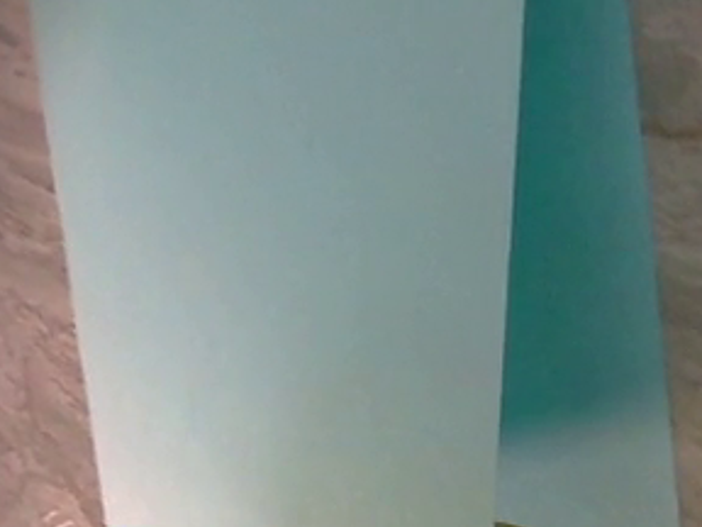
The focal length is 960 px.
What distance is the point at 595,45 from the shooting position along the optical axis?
9.1 centimetres

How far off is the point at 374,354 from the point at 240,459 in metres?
0.04

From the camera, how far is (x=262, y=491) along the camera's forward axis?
0.487ft

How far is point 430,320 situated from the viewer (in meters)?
0.12

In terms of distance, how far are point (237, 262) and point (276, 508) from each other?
39 mm

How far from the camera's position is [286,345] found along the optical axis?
0.14m

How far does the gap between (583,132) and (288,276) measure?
0.05 meters

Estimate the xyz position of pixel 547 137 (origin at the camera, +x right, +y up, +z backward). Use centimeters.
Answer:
(2.0, 1.3, -9.8)

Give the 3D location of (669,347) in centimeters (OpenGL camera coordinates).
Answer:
(3.1, -0.8, -9.6)

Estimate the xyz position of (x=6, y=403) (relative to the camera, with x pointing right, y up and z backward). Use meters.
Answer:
(-0.077, -0.031, -0.209)

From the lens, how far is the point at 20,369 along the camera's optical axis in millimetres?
199

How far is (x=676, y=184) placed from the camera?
9.0 cm

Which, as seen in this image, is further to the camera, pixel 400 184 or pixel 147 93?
pixel 147 93

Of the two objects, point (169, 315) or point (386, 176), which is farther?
point (169, 315)

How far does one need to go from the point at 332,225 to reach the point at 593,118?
3.9 centimetres

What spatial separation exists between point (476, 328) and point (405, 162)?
0.02 meters

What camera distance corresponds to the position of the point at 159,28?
133mm

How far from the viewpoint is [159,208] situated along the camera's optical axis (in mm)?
146

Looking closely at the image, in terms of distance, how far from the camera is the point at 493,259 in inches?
4.20

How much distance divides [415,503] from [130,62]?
75mm

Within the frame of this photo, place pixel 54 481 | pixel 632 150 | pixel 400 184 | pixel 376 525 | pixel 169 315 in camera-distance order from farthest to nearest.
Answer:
1. pixel 54 481
2. pixel 169 315
3. pixel 376 525
4. pixel 400 184
5. pixel 632 150

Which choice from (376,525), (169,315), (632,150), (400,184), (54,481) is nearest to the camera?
(632,150)

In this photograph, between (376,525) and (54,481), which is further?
(54,481)
